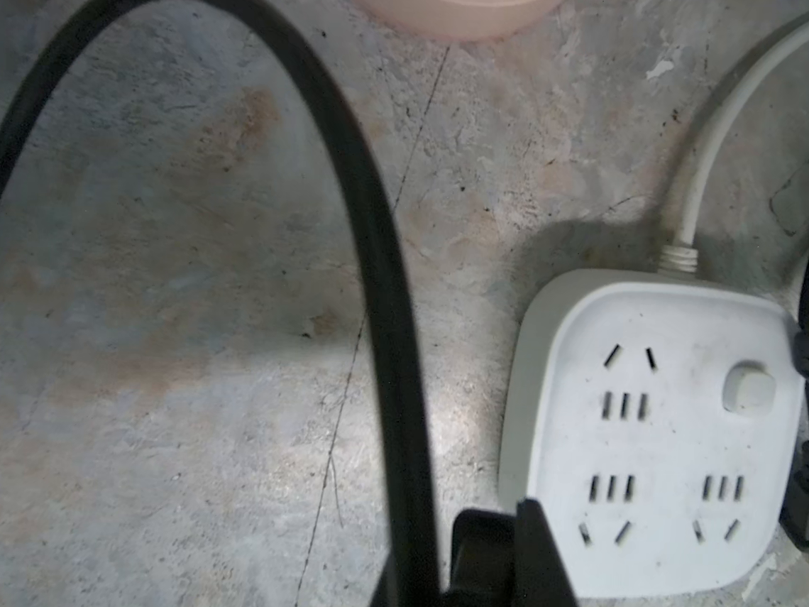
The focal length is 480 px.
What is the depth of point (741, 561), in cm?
16.5
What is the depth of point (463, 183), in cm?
16.0
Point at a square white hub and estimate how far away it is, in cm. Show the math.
Pixel: (653, 441)
Edges: (628, 597), (671, 277)
Size in pixels = √((671 − 628)² + (597 − 277)²) = 323 px
Physical size ≈ 9.9 cm
Distance from the camera = focal length × physical size ÷ size in pixels = 480 × 9.9 ÷ 323 = 14.7 cm
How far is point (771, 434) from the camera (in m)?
0.162
